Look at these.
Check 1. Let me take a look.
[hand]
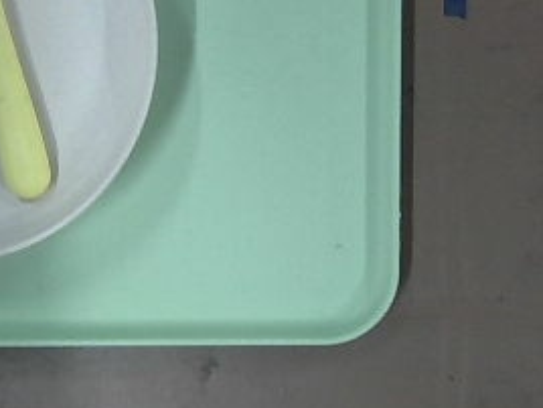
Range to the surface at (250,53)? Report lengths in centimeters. roughly 43.4 cm
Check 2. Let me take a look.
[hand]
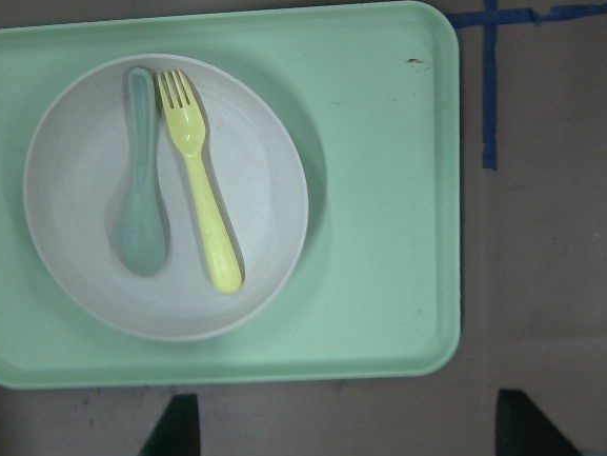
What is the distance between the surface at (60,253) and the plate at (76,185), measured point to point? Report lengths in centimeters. roughly 5.0 cm
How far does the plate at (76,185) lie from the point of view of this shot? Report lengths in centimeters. roughly 35.5 cm
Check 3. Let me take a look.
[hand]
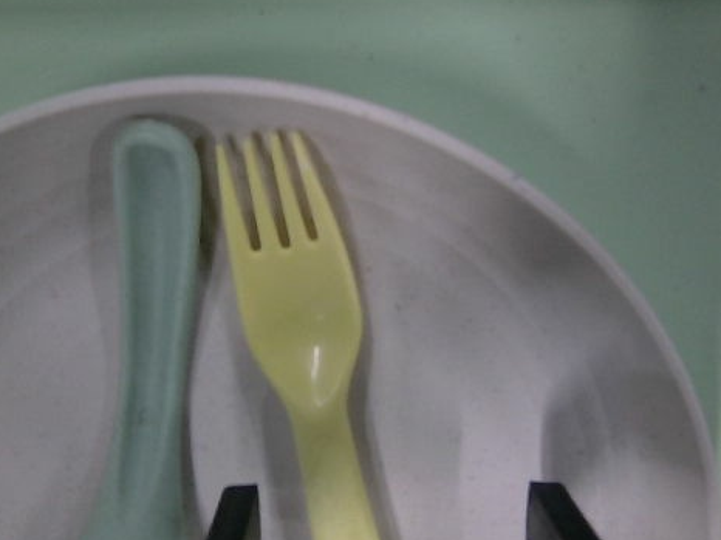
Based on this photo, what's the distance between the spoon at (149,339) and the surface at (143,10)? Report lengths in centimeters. roughly 6.8 cm
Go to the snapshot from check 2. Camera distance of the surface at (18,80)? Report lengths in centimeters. roughly 34.7 cm
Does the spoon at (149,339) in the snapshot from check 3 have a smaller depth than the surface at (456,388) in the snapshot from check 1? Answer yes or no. yes
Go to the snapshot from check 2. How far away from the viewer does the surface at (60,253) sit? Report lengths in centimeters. roughly 35.4 cm
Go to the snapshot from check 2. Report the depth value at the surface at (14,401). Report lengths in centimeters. roughly 39.9 cm
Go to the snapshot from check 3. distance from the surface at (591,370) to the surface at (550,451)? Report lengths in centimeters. roughly 2.3 cm
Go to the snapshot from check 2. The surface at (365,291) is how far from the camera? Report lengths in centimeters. roughly 36.8 cm
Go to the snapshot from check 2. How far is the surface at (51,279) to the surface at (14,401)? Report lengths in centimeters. roughly 11.4 cm
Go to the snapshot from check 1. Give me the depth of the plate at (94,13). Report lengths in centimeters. roughly 43.3 cm
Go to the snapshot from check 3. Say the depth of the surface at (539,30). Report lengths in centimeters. roughly 14.9 cm
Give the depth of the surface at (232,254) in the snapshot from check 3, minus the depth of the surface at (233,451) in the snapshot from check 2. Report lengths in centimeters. -25.2 cm
